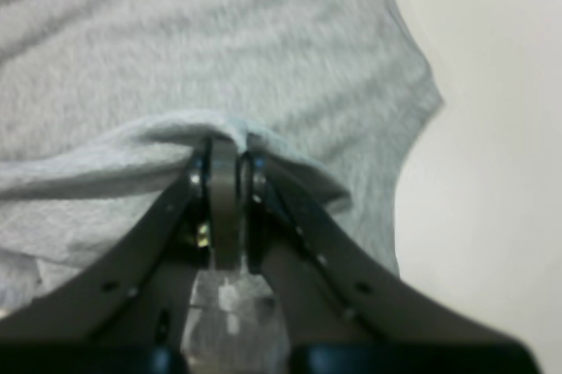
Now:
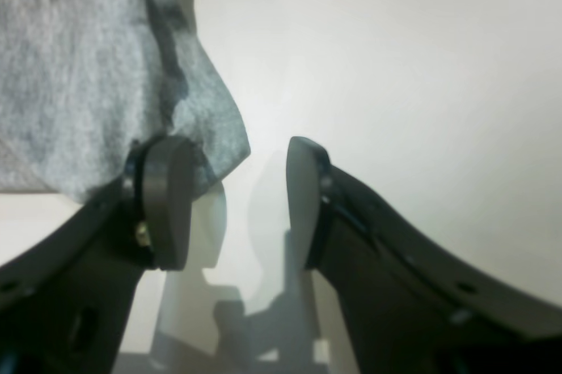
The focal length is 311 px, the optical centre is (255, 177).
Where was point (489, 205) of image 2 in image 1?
out of view
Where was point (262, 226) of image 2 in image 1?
out of view
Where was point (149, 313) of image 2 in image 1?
out of view
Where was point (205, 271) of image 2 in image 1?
out of view
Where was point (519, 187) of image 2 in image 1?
out of view
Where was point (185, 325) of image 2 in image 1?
out of view
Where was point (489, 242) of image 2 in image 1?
out of view
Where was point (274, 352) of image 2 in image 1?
out of view
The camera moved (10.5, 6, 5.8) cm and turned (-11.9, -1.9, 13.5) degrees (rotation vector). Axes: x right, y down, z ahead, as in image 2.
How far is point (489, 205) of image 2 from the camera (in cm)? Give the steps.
In image 1: out of view, so can't triangulate
Estimated depth ≈ 11.6 cm
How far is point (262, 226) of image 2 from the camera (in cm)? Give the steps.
In image 1: out of view, so can't triangulate
Estimated depth ≈ 12.5 cm
